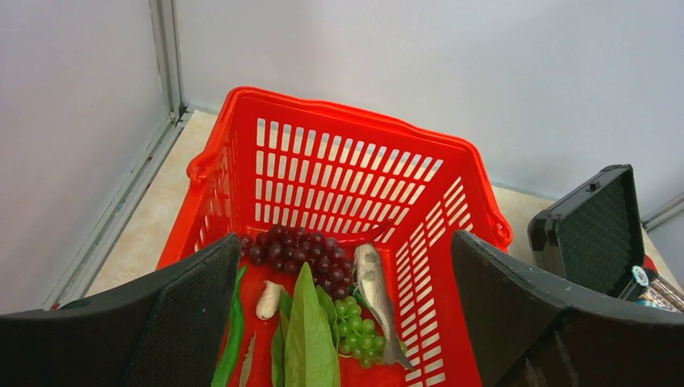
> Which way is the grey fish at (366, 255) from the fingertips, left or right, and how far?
My estimate is 28 mm to the right.
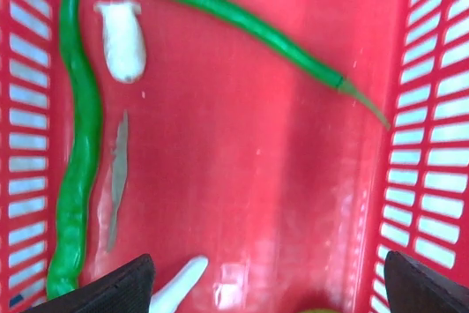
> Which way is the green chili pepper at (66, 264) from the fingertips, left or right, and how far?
My estimate is 150 mm to the left.
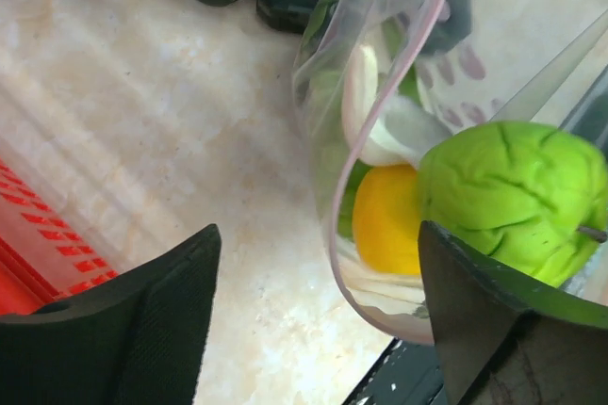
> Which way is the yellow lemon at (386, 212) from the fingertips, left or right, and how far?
My estimate is 28 mm to the right.
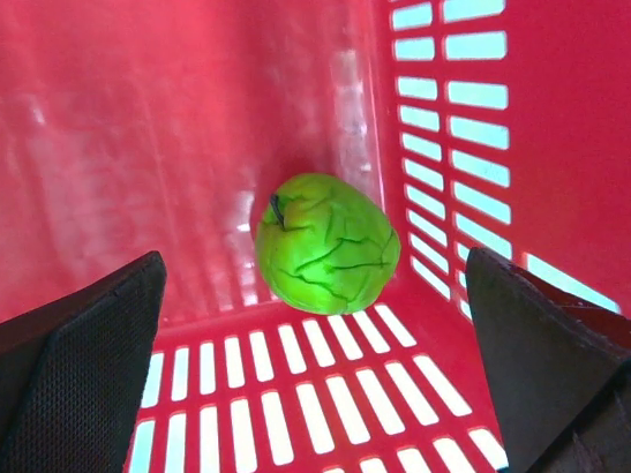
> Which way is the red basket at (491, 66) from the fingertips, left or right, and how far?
My estimate is 63 mm to the right.
